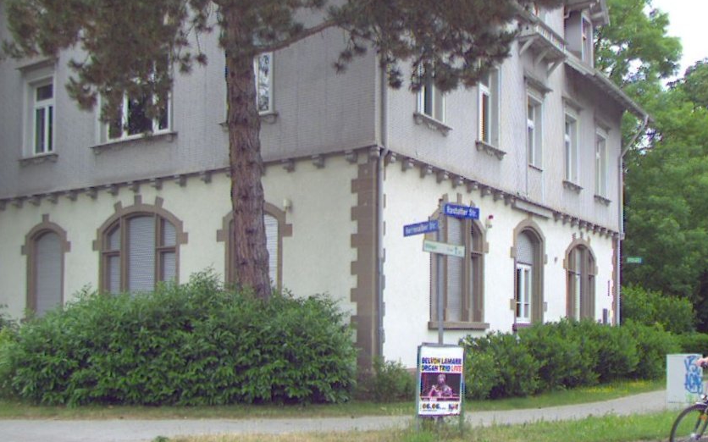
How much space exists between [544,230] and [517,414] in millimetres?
11004

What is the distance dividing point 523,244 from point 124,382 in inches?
524

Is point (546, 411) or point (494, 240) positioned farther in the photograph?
point (494, 240)

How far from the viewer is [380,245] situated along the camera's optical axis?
16.4 m

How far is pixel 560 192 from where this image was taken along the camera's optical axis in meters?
24.9

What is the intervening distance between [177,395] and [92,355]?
1482mm

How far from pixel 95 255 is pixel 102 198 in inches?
53.9

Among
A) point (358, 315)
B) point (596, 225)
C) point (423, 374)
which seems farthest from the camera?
point (596, 225)

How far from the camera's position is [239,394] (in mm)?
13460

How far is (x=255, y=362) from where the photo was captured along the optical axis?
44.2 feet

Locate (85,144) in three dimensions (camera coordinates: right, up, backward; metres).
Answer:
(-6.70, 1.82, -21.01)

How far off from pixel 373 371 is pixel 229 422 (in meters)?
4.55

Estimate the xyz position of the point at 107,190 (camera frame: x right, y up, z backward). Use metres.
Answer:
(-6.00, 0.73, -20.43)

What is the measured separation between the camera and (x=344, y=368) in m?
13.9

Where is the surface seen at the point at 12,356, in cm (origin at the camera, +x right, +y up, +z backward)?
(-554, -209, -1323)

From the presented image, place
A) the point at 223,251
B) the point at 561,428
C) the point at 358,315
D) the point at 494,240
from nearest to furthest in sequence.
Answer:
the point at 561,428 < the point at 358,315 < the point at 223,251 < the point at 494,240

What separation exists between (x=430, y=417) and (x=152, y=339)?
4.84 m

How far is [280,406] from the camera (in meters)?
13.4

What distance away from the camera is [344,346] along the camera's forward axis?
46.6ft

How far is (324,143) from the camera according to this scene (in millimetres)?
17082

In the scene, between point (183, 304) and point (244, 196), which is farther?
point (244, 196)

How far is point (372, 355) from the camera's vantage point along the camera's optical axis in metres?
14.8

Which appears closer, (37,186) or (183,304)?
(183,304)
